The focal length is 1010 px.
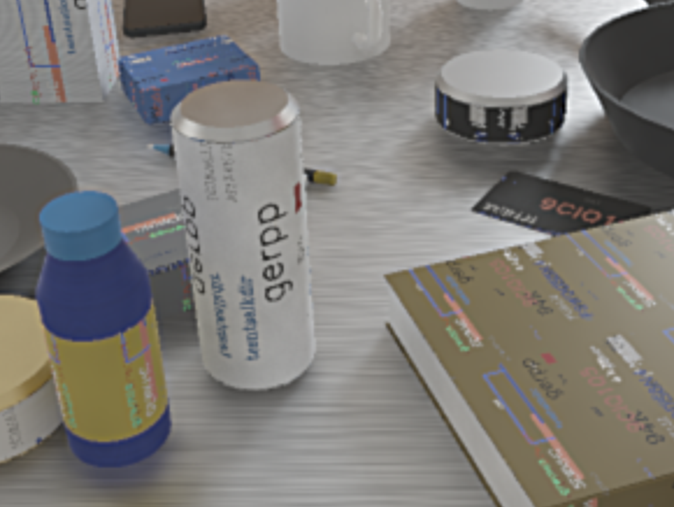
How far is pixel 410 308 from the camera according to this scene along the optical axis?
461 mm

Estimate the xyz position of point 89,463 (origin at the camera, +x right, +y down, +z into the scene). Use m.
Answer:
(-0.104, 0.088, 0.427)

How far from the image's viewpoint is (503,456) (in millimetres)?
385

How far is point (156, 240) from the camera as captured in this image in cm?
51.7

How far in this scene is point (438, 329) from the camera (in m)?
0.45

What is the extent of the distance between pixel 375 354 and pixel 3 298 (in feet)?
0.58

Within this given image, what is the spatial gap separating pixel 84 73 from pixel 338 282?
0.30m

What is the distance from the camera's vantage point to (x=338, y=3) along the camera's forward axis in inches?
29.03

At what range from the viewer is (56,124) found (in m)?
0.70

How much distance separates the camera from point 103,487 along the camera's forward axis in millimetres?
417

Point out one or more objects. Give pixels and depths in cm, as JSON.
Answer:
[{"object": "can", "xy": [247, 231], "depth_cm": 41.0}]

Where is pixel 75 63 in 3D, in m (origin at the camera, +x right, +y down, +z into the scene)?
(-0.189, -0.137, 0.709)

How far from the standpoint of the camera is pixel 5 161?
0.62 metres
